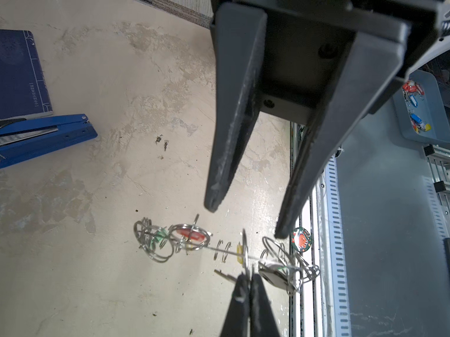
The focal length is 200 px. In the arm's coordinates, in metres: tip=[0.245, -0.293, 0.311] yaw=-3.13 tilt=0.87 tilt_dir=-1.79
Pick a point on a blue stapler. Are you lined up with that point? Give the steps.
Blue stapler: at (13, 141)
Spot straight below the gripper: (246, 283)
Offset right in the picture ≈ -0.310 m
Offset up in the picture ≈ 0.172 m
Picture right, in the arm's axes = (cos(yaw), sin(yaw)) = (cos(-3.13), sin(-3.13)) = (-1.000, -0.012)
Picture up, in the arm's axes = (-sin(yaw), cos(yaw)) = (0.012, -1.000)
Move = offset right × picture right + offset up × picture up = -0.310 × (-1.000, -0.012) + 0.172 × (0.012, -1.000) = (0.312, -0.168) m
New position = tip + move = (0.245, -0.293) + (0.312, -0.168) = (0.557, -0.461) m
Distance to move = √(0.312² + (-0.168)²) = 0.354 m
Lined up (within 0.02 m)? 0.354 ≥ 0.02, so no
